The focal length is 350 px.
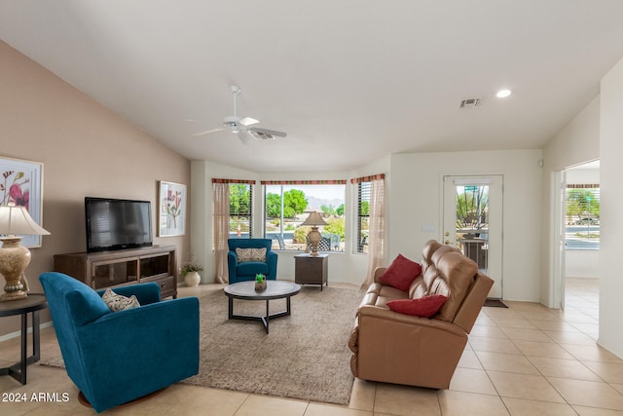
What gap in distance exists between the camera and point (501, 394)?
2.55 metres

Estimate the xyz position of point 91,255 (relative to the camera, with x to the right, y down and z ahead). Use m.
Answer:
(-2.53, 0.55, 4.02)

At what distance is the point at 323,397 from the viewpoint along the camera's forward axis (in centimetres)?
248

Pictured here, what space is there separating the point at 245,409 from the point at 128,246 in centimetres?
333

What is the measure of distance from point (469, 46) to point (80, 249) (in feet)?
16.1

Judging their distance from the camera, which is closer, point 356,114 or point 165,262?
point 356,114

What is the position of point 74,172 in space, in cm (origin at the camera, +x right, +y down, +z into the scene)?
(-293, -43, 432)

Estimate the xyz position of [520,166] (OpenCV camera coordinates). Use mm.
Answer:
(3170, -635, 5312)

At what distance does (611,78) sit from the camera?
133 inches

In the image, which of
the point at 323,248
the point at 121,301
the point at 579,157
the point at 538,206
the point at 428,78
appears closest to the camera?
the point at 121,301

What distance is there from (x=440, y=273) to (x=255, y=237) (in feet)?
15.7

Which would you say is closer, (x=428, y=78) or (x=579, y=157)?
(x=428, y=78)

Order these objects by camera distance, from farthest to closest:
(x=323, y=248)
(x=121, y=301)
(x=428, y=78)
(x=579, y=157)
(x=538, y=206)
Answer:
1. (x=323, y=248)
2. (x=538, y=206)
3. (x=579, y=157)
4. (x=428, y=78)
5. (x=121, y=301)

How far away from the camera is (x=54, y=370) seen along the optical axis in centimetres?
288

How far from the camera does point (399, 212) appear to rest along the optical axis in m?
5.67

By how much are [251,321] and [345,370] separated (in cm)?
161

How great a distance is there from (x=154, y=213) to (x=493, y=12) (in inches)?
209

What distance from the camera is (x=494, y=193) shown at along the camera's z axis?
5391mm

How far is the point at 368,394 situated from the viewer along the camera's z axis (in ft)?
8.31

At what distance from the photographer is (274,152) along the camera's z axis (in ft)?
19.5

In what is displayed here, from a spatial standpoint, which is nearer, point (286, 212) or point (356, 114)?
point (356, 114)

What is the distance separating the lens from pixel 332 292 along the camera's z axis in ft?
18.8

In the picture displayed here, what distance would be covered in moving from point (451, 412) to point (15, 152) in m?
4.63
